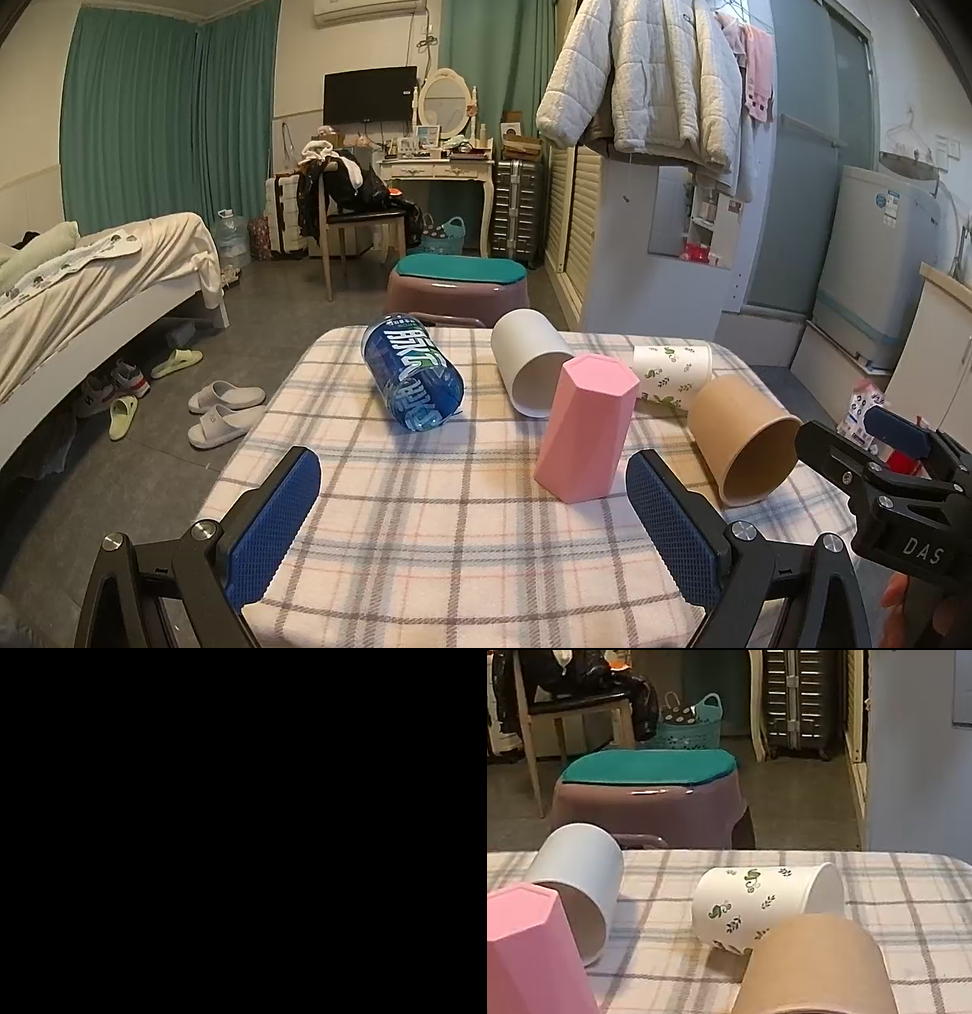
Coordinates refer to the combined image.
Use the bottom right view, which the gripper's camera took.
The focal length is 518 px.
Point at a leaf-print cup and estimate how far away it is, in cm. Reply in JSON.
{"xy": [766, 902], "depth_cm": 29.7}
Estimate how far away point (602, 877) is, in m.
0.344
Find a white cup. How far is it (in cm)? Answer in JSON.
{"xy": [580, 893], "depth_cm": 31.5}
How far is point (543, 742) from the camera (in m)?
2.445
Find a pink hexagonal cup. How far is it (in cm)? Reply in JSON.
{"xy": [534, 985], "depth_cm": 22.8}
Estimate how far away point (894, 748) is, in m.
1.178
